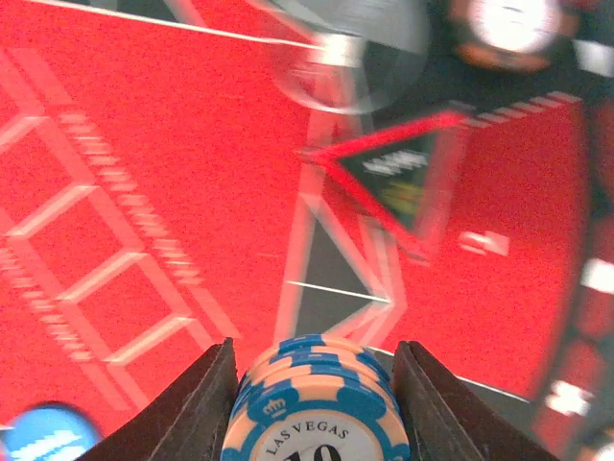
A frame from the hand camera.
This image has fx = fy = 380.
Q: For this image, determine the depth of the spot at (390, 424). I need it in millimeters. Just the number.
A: 74
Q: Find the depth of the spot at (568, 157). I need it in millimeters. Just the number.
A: 159
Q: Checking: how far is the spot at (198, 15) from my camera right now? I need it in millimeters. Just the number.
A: 157
